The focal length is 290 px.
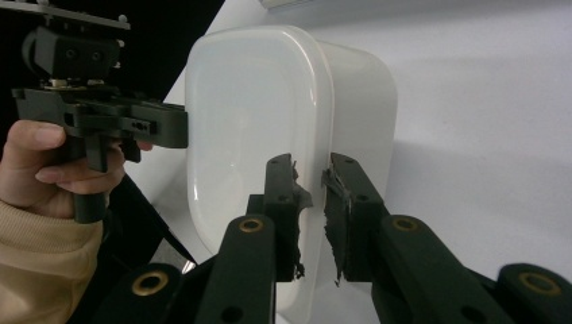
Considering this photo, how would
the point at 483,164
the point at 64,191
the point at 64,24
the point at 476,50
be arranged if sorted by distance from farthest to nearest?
the point at 64,191, the point at 64,24, the point at 476,50, the point at 483,164

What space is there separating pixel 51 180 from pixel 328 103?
0.751 ft

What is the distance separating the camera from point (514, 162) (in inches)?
5.55

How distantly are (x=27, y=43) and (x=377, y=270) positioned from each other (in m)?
0.265

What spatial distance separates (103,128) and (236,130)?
101 millimetres

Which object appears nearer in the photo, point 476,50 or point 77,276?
point 476,50

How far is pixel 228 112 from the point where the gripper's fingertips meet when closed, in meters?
0.071

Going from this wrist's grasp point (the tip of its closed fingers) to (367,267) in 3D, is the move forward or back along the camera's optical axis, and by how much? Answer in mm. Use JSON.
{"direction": "back", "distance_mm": 37}

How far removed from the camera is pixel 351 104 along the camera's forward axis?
0.113m

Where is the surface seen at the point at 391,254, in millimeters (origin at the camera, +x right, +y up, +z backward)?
(22, -20, -62)

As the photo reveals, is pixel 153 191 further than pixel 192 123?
Yes

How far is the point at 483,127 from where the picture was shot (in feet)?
0.514

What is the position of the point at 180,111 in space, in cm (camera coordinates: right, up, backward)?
(-7.2, 3.4, -19.9)

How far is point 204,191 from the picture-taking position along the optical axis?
0.611 feet

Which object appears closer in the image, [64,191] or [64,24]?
[64,24]

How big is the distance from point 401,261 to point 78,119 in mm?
206

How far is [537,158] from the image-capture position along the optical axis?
136 millimetres

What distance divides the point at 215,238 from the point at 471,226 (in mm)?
137

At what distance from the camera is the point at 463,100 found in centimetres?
17.0

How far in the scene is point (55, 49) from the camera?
195mm

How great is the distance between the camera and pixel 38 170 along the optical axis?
0.731 feet

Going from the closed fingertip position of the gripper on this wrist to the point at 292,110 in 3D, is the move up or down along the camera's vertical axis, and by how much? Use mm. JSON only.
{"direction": "up", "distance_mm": 25}

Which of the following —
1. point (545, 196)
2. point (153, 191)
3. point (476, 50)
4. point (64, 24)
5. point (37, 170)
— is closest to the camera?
point (545, 196)

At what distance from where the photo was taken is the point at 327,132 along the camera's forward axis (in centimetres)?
9.8

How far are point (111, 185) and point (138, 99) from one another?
0.081 metres

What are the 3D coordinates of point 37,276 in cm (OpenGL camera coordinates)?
(-21.5, -9.9, -25.2)

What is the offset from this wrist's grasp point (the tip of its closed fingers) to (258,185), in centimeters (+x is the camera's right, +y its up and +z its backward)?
(-2.2, -0.5, -3.3)
